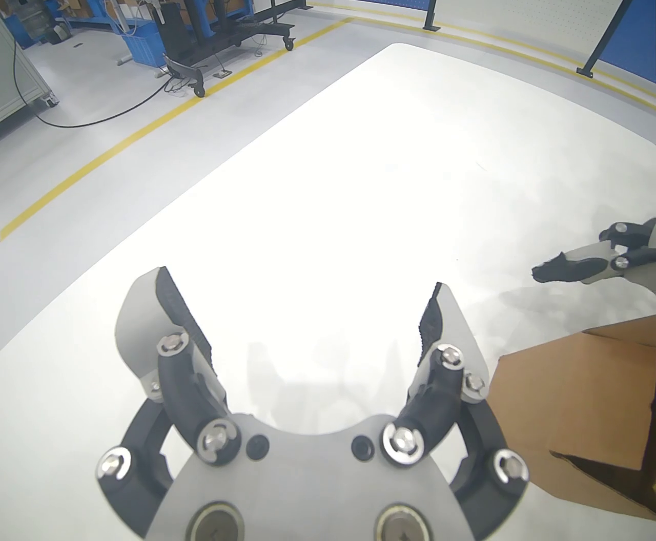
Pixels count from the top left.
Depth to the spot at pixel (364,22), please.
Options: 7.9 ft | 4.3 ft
7.9 ft
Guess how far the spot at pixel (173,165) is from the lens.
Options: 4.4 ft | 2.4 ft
4.4 ft
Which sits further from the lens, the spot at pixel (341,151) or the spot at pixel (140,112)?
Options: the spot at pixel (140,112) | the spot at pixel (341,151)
the spot at pixel (140,112)
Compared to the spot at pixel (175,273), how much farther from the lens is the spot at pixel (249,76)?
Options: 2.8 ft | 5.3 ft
5.3 ft
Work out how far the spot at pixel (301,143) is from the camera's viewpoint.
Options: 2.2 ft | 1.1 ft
1.1 ft
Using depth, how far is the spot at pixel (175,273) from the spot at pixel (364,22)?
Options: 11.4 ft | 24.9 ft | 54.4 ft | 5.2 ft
11.4 ft
